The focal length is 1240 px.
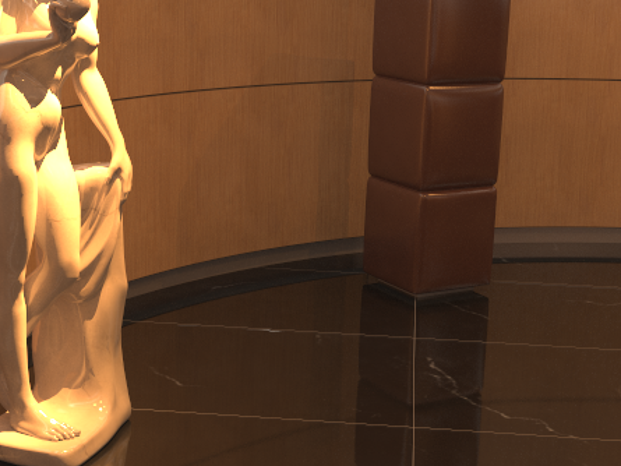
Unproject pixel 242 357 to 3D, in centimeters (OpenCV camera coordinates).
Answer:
(-27, 50, 494)

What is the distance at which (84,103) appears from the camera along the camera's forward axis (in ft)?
12.9

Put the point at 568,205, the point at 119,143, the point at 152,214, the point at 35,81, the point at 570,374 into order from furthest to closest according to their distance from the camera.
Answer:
the point at 568,205 > the point at 152,214 > the point at 570,374 > the point at 119,143 > the point at 35,81

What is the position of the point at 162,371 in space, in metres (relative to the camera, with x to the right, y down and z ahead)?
(-0.57, 0.53, 4.75)

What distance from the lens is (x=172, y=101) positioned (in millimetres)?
5624

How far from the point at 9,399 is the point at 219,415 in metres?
0.75

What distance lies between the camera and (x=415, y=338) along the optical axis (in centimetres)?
526

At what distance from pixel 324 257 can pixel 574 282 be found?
1295 millimetres

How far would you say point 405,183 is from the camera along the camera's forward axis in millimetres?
5760

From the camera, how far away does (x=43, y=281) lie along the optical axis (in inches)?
152

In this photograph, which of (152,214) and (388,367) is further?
(152,214)

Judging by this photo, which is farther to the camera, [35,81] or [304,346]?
[304,346]

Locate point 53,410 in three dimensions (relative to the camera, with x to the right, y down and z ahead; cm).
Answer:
(-85, 59, 407)

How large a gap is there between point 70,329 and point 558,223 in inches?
144

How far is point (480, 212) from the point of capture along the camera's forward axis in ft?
19.2

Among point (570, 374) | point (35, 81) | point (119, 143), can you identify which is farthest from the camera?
point (570, 374)

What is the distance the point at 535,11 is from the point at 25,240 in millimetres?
3778

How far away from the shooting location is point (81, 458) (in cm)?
387

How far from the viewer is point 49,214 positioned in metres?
3.82

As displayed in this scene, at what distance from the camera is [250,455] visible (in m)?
4.01

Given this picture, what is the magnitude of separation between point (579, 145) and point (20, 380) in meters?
3.95

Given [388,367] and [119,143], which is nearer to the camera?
[119,143]

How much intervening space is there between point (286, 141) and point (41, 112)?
260cm
